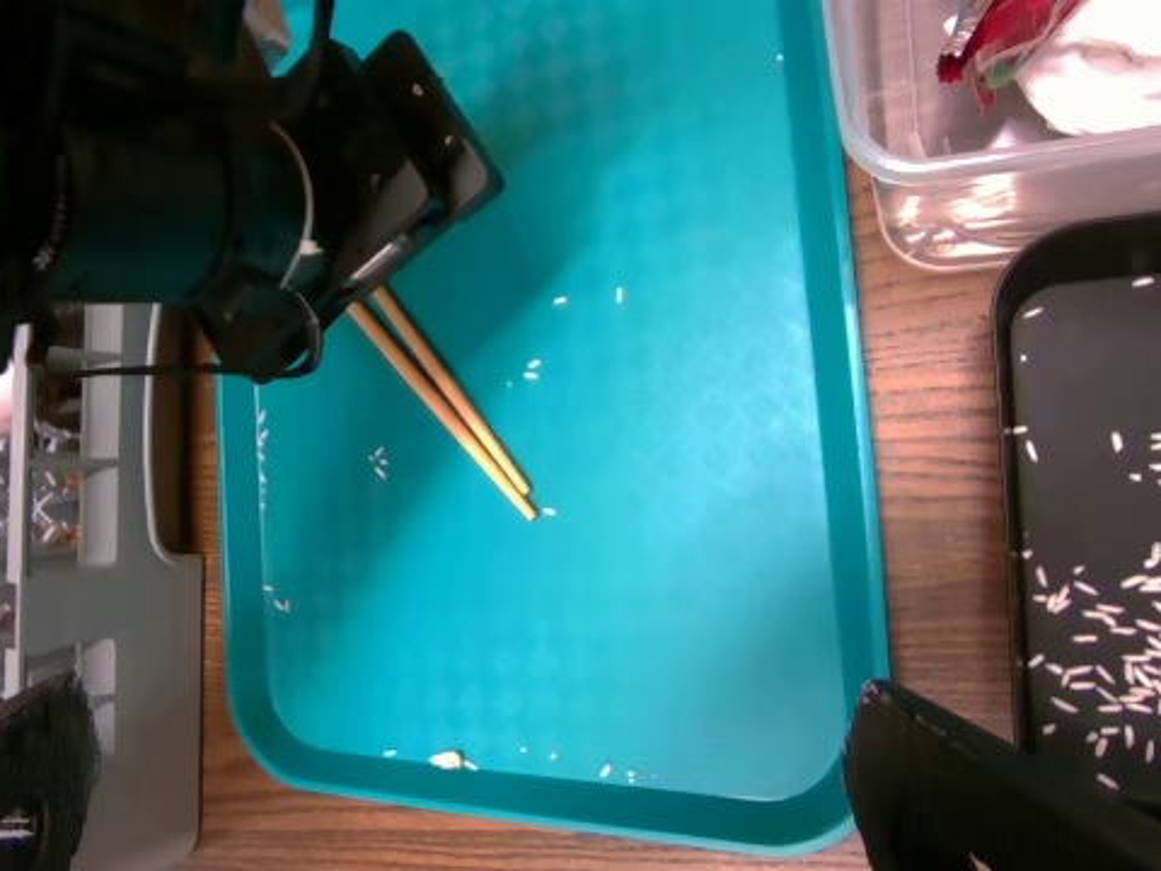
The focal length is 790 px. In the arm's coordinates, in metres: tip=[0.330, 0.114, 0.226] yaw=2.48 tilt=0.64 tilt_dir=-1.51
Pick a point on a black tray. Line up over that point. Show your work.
Black tray: at (1128, 339)
Spot straight below the gripper: (734, 546)
Offset right in the picture ≈ 0.122 m
Offset up in the picture ≈ 0.072 m
Picture right, in the arm's axes = (cos(yaw), sin(yaw)) = (cos(2.48), sin(2.48)) = (-0.789, 0.614)
Picture up, in the arm's axes = (-sin(yaw), cos(yaw)) = (-0.614, -0.789)
Move = offset right × picture right + offset up × picture up = 0.122 × (-0.789, 0.614) + 0.072 × (-0.614, -0.789) = (-0.140, 0.018) m
New position = tip + move = (0.330, 0.114) + (-0.140, 0.018) = (0.190, 0.132) m
Length of the move = √((-0.140)² + 0.018²) = 0.141 m
Already lined up (within 0.02 m)? 0.141 ≥ 0.02, so no
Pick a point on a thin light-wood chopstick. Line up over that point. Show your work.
Thin light-wood chopstick: at (402, 322)
Spot straight below the gripper: (734, 546)
Offset right in the picture ≈ -0.148 m
Offset up in the picture ≈ 0.098 m
Picture right, in the arm's axes = (cos(yaw), sin(yaw)) = (cos(2.48), sin(2.48)) = (-0.789, 0.614)
Picture up, in the arm's axes = (-sin(yaw), cos(yaw)) = (-0.614, -0.789)
Move = offset right × picture right + offset up × picture up = -0.148 × (-0.789, 0.614) + 0.098 × (-0.614, -0.789) = (0.057, -0.168) m
New position = tip + move = (0.330, 0.114) + (0.057, -0.168) = (0.387, -0.054) m
Length of the move = √(0.057² + (-0.168)²) = 0.177 m
Already lined up (within 0.02 m)? 0.177 ≥ 0.02, so no
